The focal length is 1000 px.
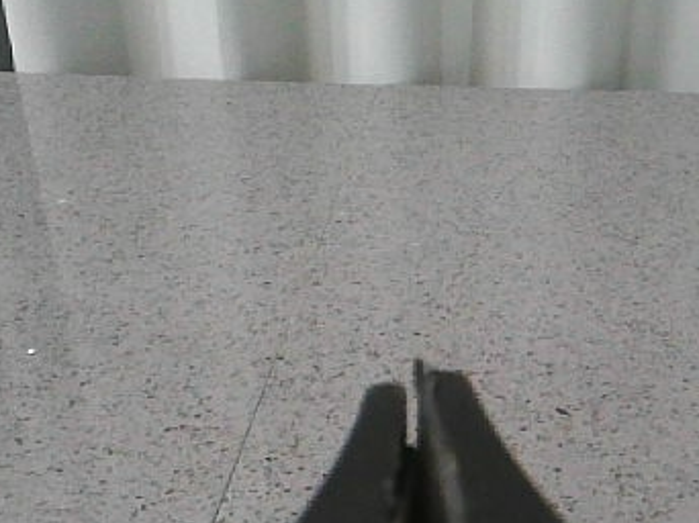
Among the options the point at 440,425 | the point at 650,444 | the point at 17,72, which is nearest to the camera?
the point at 440,425

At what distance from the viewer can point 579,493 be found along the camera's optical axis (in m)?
0.37

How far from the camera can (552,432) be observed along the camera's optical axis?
0.40 metres

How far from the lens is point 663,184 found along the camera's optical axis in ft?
1.88

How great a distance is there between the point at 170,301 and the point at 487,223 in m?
0.17

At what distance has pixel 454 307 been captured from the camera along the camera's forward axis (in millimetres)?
472

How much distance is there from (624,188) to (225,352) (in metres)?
0.26

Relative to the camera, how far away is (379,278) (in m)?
0.49

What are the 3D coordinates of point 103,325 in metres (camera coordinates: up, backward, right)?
(-0.029, -0.471, -0.112)

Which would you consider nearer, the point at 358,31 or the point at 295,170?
the point at 295,170

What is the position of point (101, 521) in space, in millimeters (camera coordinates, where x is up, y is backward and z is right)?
(-90, -367, -86)

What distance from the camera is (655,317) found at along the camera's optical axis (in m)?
0.46

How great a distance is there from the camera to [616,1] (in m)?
0.69

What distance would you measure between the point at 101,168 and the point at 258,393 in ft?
0.81

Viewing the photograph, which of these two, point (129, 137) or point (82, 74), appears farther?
point (82, 74)

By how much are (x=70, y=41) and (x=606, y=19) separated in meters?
0.40

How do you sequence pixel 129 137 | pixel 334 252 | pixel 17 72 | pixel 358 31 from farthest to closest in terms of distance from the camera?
pixel 17 72 → pixel 358 31 → pixel 129 137 → pixel 334 252

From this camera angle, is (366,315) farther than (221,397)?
Yes

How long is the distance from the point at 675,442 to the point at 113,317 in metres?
0.25

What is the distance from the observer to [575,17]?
2.233 feet

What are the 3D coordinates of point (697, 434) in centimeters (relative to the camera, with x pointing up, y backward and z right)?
(-6.7, -39.3, 13.5)

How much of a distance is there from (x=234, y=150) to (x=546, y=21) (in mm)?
237

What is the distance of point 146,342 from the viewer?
0.46m
